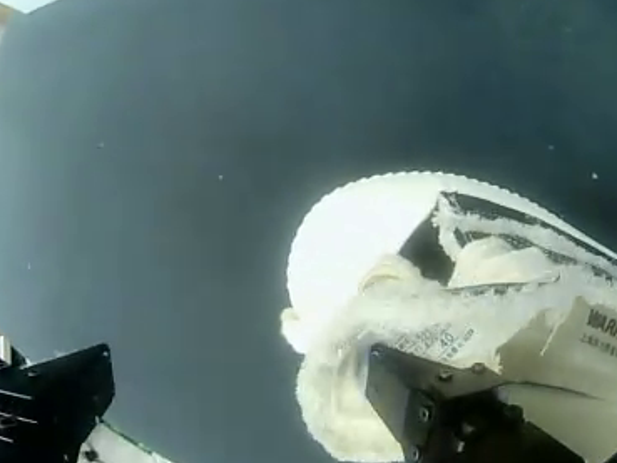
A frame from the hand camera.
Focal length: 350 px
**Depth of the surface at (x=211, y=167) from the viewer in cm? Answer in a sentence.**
The depth of the surface at (x=211, y=167) is 20.4 centimeters.

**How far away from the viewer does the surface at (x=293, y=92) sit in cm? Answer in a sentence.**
From the lens, the surface at (x=293, y=92) is about 19.2 centimeters away.

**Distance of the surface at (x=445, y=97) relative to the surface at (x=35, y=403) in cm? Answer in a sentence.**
A string stretched from the surface at (x=35, y=403) to the surface at (x=445, y=97) would measure 21.4 centimeters.

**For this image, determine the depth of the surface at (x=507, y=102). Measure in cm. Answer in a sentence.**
The photo places the surface at (x=507, y=102) at a depth of 16.8 centimeters.

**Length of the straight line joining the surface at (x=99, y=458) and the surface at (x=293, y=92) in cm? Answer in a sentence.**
As the crow flies, the surface at (x=99, y=458) to the surface at (x=293, y=92) is 175.4 centimeters.

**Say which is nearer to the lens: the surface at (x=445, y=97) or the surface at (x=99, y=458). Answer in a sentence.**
Out of the surface at (x=445, y=97) and the surface at (x=99, y=458), closest to the camera is the surface at (x=445, y=97).

